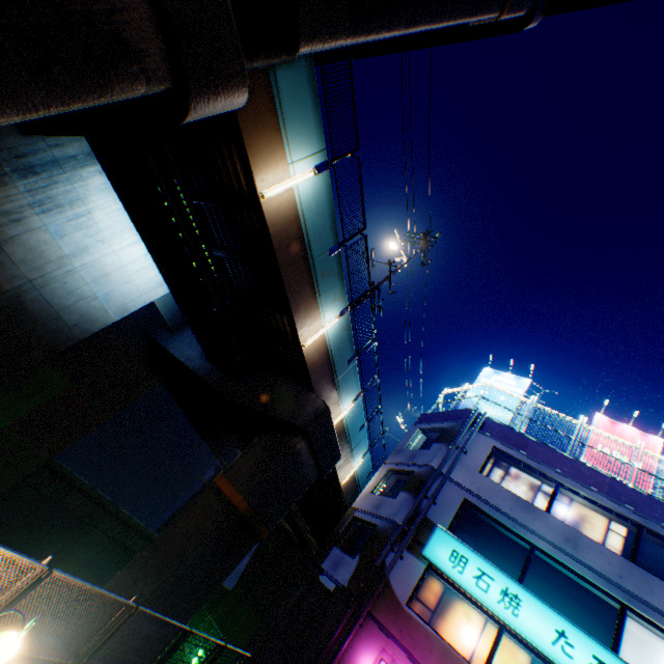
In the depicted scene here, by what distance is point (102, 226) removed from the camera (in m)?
13.4

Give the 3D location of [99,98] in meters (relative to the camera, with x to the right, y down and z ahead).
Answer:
(-3.43, -3.44, 4.89)

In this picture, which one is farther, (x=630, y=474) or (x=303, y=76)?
(x=630, y=474)

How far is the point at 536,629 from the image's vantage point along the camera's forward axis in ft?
35.0

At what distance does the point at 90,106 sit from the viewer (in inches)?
194

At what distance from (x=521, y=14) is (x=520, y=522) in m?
20.5

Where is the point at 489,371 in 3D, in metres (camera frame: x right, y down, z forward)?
(9.89, 2.51, 20.89)

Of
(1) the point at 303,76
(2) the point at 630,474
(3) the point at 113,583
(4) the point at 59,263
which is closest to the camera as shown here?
(1) the point at 303,76

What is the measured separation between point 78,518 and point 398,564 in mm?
18432

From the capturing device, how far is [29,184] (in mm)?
11391

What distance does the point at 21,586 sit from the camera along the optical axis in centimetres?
476

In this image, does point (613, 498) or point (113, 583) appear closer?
point (113, 583)

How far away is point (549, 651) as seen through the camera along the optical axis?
10.3 metres

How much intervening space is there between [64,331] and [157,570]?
9947 mm

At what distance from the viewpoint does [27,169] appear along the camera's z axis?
11.2 metres

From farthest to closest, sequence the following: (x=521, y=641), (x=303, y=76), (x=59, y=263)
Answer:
(x=59, y=263) > (x=521, y=641) > (x=303, y=76)

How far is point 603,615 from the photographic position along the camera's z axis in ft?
36.8

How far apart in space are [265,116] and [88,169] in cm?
909

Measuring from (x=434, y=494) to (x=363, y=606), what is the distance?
483cm

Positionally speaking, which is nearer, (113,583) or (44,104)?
(44,104)

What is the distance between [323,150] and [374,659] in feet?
52.0

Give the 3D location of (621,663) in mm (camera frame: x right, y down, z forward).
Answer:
(8618, 9852, 9867)

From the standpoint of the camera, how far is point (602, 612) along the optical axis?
11.3 meters
